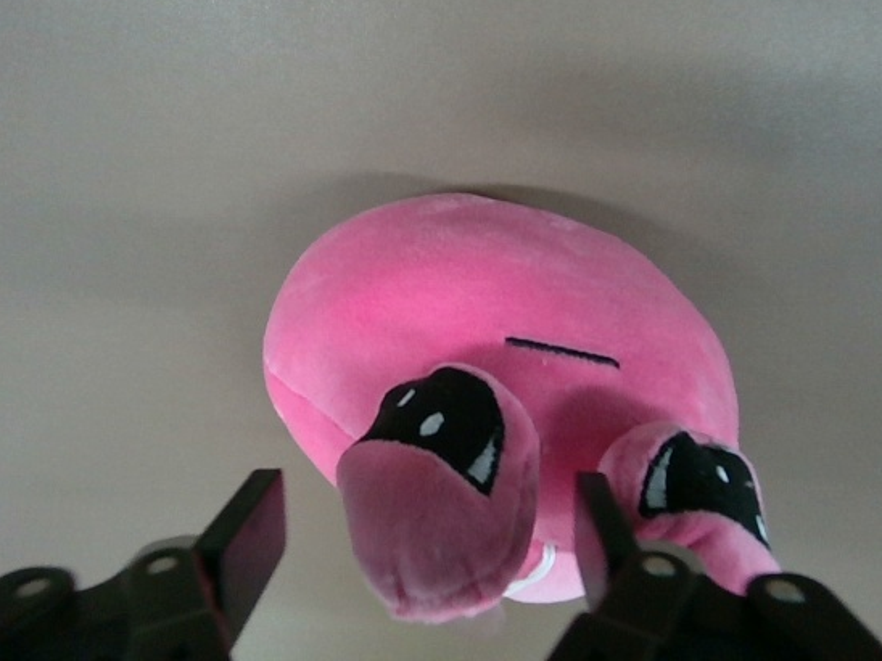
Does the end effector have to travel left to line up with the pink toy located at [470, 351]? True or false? false
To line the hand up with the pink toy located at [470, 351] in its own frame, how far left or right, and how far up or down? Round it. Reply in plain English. In the gripper frame, pointing the fingers straight at the pink toy located at [470, 351] calls for a shift of 1 centimetre right and 4 centimetres up.
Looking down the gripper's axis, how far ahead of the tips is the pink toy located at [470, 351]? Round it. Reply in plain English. Only counting the approach direction, the pink toy located at [470, 351] is forward of the fingertip plane by 2 centimetres.
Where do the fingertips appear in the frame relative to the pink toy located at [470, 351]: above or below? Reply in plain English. The fingertips appear below the pink toy located at [470, 351] in the frame.
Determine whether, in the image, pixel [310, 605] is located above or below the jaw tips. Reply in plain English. In the image, pixel [310, 605] is below the jaw tips.
